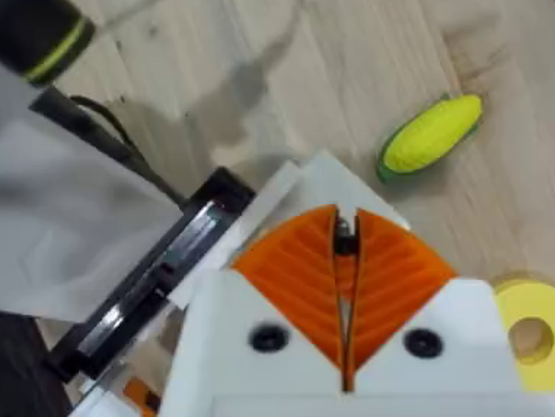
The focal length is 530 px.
Prompt: Let me know the depth of pixel (513, 143).
Response: 0.387 m.

Prompt: Let me know the depth of pixel (447, 384).
Response: 0.112 m.

Prompt: Let me know the depth of pixel (482, 129).
Response: 0.387 m.

